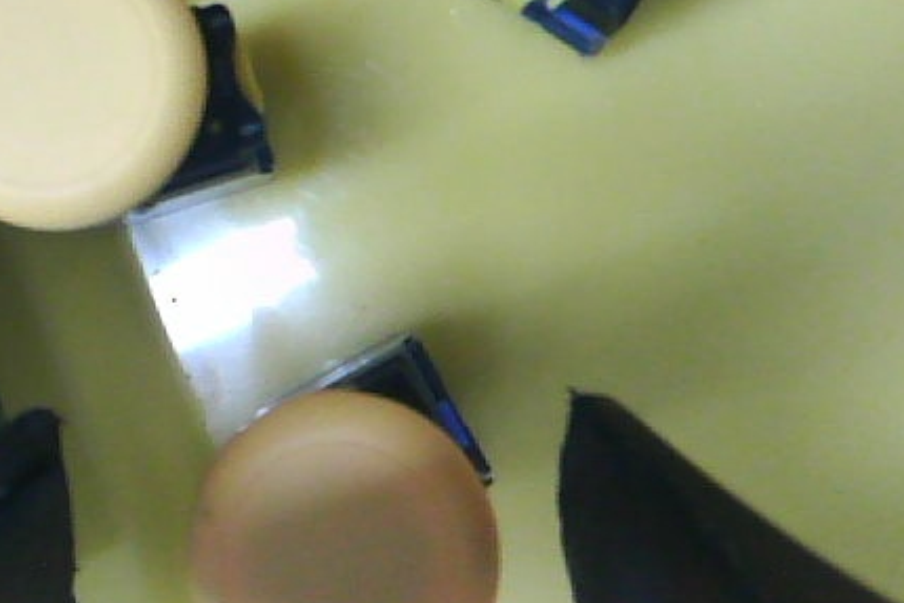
Give the two-axis move, ignoring depth, that centers the gripper on the yellow button at (x=55, y=68). 35 mm left, 41 mm up
Determine if the end effector, advanced 200 mm along its pointing direction, would still be short of the yellow tray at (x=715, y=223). (Y/N) N
Tool tip moves 60 mm along its heading. Still short of the yellow button at (x=55, y=68) afterwards? (Y/N) N
